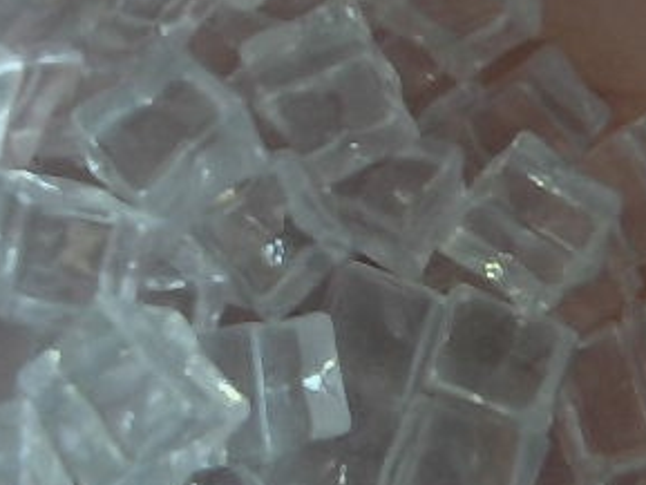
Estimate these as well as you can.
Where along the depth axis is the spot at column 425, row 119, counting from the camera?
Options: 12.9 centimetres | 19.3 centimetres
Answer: 19.3 centimetres
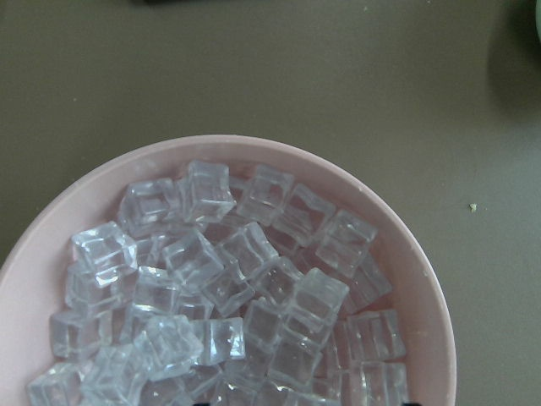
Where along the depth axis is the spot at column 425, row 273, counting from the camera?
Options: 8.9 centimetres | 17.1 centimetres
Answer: 17.1 centimetres
